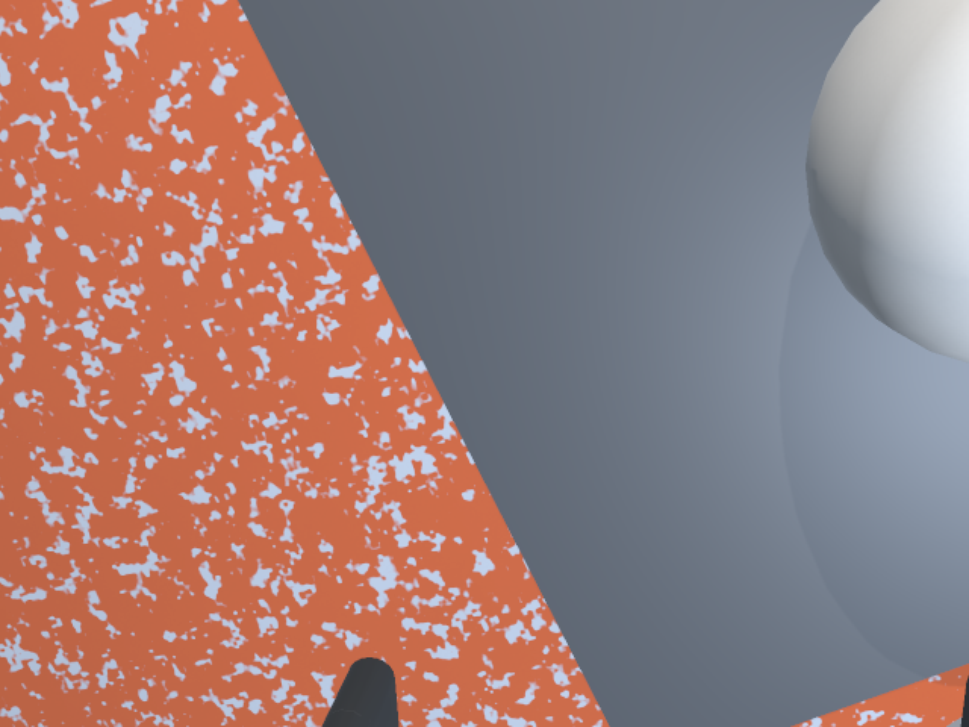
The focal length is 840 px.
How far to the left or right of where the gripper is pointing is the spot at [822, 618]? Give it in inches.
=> right: 1.7in
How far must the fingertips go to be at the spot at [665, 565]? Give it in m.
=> about 0.080m
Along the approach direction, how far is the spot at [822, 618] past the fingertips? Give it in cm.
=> about 7.8cm
